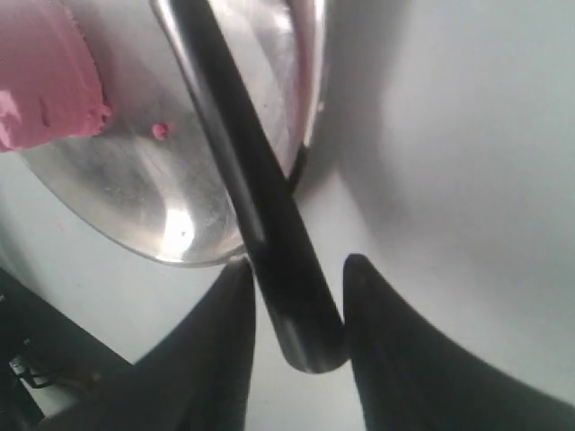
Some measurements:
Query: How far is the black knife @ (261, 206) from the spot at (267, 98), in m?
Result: Approximately 0.043 meters
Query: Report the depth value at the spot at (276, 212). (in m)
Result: Approximately 0.112 meters
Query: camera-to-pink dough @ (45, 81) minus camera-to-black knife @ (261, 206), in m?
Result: Approximately 0.067 meters
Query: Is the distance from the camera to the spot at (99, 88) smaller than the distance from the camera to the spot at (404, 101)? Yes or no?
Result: No
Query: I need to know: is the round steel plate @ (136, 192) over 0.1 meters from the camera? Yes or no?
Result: Yes
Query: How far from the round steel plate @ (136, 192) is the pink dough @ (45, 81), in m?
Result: Approximately 0.062 meters
